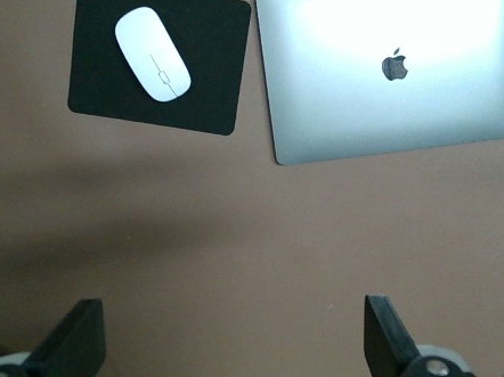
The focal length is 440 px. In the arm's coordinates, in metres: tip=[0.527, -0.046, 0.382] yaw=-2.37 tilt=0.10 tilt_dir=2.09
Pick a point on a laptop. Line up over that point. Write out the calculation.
Laptop: pixel (391, 62)
Spot straight below the gripper: (263, 134)
Gap right in the picture ≈ 0.153 m
Gap up in the picture ≈ 0.086 m
Picture right, in the arm's axes = (cos(yaw), sin(yaw)) = (cos(-2.37), sin(-2.37)) = (-0.717, -0.697)
Picture up, in the arm's axes = (-sin(yaw), cos(yaw)) = (0.697, -0.717)
Move = gap right × picture right + gap up × picture up = 0.153 × (-0.717, -0.697) + 0.086 × (0.697, -0.717) = (-0.050, -0.168) m
Target = tip + move = (0.527, -0.046) + (-0.050, -0.168) = (0.477, -0.214) m
Length of the move = √((-0.050)² + (-0.168)²) = 0.175 m
Lined up to begin with (within 0.02 m)? 0.175 ≥ 0.02, so no
